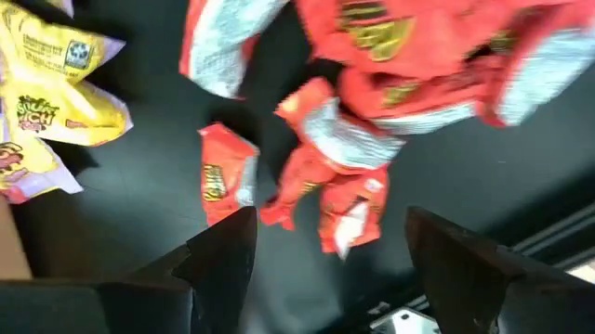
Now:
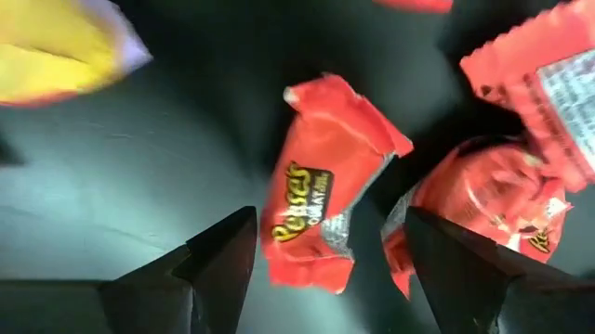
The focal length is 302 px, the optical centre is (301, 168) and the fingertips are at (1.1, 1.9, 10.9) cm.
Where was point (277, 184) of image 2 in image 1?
[201, 172]
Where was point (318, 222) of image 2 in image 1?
[226, 191]
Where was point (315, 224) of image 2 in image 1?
[225, 192]
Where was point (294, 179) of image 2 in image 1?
[205, 170]
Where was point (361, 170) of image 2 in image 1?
[234, 164]
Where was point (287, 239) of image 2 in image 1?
[213, 201]
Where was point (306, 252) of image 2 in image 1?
[225, 208]
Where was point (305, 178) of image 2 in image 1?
[210, 169]
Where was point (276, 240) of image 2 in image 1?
[205, 201]
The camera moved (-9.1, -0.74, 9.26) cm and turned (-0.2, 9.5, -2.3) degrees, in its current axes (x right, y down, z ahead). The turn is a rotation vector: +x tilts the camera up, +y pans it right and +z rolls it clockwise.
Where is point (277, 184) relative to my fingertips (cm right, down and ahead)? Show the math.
Same point in image 1: (201, 172)
Lens distortion: small
With the camera's turn undone = (201, 172) rotated by (0.2, -9.5, 2.3) degrees = (142, 166)
Shift in x = 142 - 277 = -135 px
Pixels from centre = 142 - 301 = -159 px
Depth = (focal length · move right - pixels from centre · move ahead) / shift = (302 · (-9.1) - (-159) · 9.26) / (-135) = (-2748.2 - (-1472.34)) / (-135) = -1275.86 / (-135) = 9.5 cm
Right of the camera = (x - centre x) · depth / focal length = (277 - 301) · 9.5 / 302 = -0.8 cm
Down from the camera = (y - centre y) · depth / focal length = (184 - 168) · 9.5 / 302 = 0.5 cm
Offset = (right, down, depth) - fingertips = (-0.8, 0.5, 9.5) - (1.1, 1.9, 10.9) = (-1.9, -1.4, -1.4) cm
If I closed now, would that point be between the fingertips? maybe
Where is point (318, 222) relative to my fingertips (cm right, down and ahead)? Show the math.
Same point in image 1: (226, 191)
Lens distortion: small
With the camera's turn undone = (226, 191) rotated by (0.2, -9.5, 2.3) degrees = (169, 187)
Shift in x = 169 - 318 = -149 px
Pixels from centre = 169 - 301 = -132 px
Depth = (focal length · move right - pixels from centre · move ahead) / shift = (302 · (-9.1) - (-132) · 9.26) / (-149) = (-2748.2 - (-1222.32)) / (-149) = -1525.88 / (-149) = 10.2 cm
Right of the camera = (x - centre x) · depth / focal length = (318 - 301) · 10.2 / 302 = 0.6 cm
Down from the camera = (y - centre y) · depth / focal length = (222 - 168) · 10.2 / 302 = 1.8 cm
Offset = (right, down, depth) - fingertips = (0.6, 1.8, 10.2) - (1.1, 1.9, 10.9) = (-0.5, -0.1, -0.7) cm
If I closed now, would that point be between the fingertips? yes
